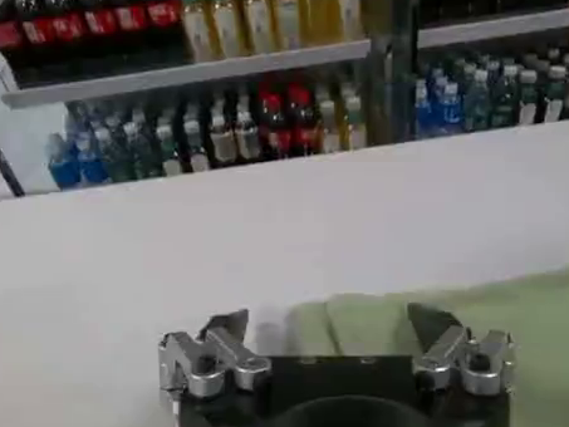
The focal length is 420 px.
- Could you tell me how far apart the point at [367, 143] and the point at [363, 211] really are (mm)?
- 879 millimeters
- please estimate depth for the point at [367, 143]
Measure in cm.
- 115 centimeters
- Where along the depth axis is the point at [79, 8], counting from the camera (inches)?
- 37 inches
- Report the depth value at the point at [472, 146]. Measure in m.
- 0.37 meters
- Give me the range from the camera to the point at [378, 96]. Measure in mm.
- 1047 millimeters
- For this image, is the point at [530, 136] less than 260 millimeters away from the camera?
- no
